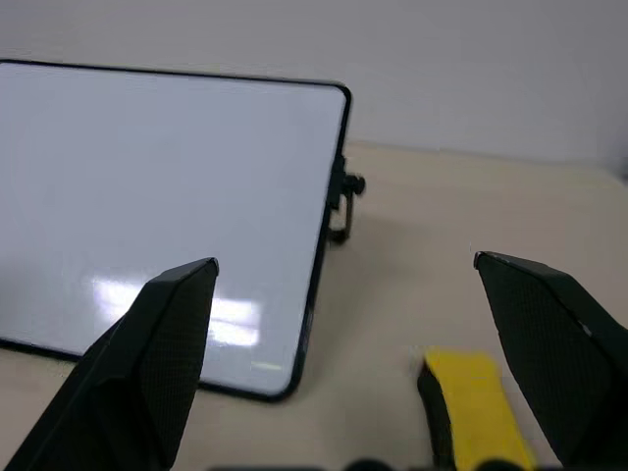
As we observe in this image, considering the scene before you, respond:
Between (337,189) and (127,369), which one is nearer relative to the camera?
(127,369)

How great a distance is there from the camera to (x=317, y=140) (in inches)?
10.00

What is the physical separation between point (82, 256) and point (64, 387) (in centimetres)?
20.6

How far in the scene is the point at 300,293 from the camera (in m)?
0.220

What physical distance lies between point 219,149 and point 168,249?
75 mm

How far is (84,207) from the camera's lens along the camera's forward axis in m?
0.251

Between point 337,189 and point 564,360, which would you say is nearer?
point 564,360

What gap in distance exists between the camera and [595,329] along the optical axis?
0.213ft

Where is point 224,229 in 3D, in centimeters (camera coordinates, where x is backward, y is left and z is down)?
(-23.8, 5.2, -0.4)

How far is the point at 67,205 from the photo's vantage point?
0.826 ft

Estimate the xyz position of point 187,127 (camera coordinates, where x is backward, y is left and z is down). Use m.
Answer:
(-0.269, 0.084, -0.075)

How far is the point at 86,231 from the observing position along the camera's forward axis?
24.5 cm

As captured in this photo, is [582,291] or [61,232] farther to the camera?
[61,232]

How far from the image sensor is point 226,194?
0.808 ft

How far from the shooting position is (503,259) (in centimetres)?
9.3

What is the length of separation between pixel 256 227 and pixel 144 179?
8.5 cm

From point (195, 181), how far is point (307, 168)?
0.241 ft

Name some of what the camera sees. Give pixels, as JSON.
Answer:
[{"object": "eraser", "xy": [473, 402]}]
